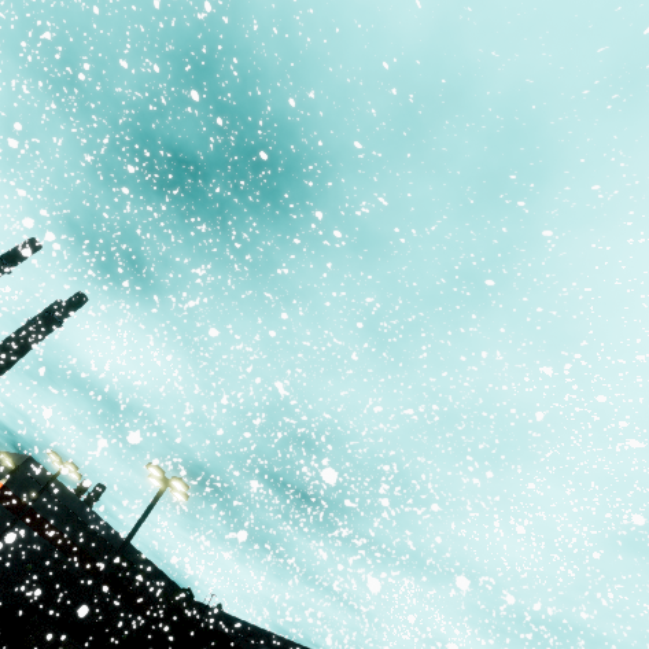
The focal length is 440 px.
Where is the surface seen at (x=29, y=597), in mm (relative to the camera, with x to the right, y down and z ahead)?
(-22382, 20241, 33626)

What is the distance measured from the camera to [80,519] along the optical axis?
37.0 meters

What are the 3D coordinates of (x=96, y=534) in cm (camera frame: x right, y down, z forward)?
(-1963, 1756, 3796)

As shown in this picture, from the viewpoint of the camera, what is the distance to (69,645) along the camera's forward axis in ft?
88.7

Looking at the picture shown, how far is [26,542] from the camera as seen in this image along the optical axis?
33.7m

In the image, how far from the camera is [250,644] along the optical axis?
39.0m

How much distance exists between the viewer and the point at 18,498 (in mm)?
33478

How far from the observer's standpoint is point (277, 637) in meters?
38.1

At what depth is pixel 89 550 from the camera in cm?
3741

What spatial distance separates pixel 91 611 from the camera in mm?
37113

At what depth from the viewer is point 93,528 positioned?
3758 centimetres

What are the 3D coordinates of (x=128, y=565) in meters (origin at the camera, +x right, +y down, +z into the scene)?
(-17.61, 21.01, 39.85)
